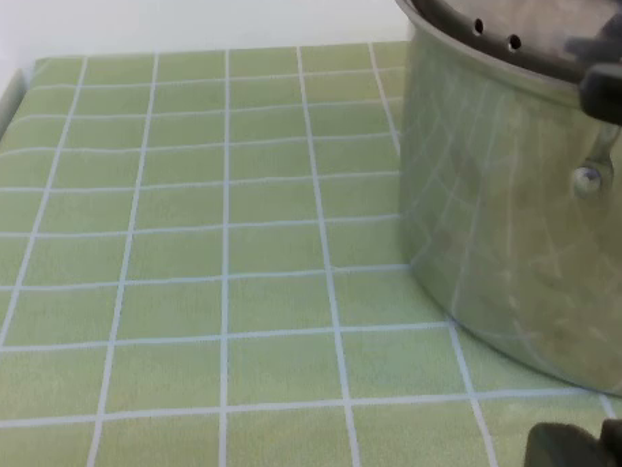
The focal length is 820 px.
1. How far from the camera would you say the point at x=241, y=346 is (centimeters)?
It's about 36.7 cm away.
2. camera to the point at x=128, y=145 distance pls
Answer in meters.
It's about 0.517 m away.
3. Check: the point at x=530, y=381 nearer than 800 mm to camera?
Yes
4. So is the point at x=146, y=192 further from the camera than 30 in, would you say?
No
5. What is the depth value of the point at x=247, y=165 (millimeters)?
Its depth is about 493 mm.
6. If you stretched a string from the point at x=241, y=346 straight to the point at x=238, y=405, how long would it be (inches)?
Roughly 1.4 in in a straight line.
